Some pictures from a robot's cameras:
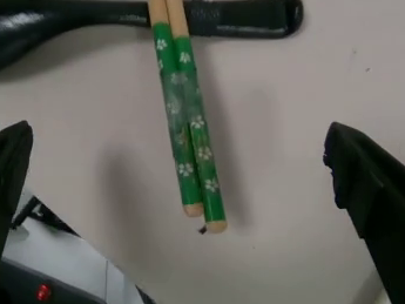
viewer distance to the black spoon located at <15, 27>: 15.0 cm.
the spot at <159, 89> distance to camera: 16.9 cm.
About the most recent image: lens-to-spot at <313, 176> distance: 16.6 cm.
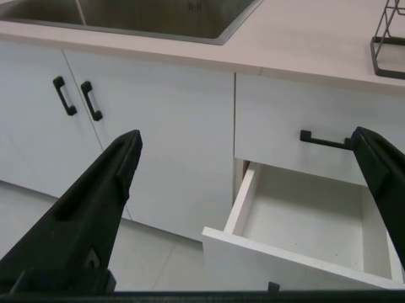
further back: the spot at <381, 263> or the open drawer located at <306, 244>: The open drawer located at <306, 244>.
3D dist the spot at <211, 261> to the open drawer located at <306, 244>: 24.8 cm.
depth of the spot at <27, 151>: 94.0 cm.
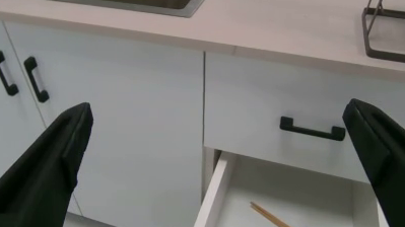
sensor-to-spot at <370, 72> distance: 45.0 cm.
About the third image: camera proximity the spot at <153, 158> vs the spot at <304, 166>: The spot at <304, 166>.
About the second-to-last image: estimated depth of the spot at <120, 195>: 11.0 cm.
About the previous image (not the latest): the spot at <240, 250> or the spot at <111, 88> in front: The spot at <240, 250>.
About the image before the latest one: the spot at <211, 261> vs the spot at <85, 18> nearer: The spot at <211, 261>.
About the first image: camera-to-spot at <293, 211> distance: 16.4 cm.
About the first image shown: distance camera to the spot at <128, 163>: 16.4 cm.
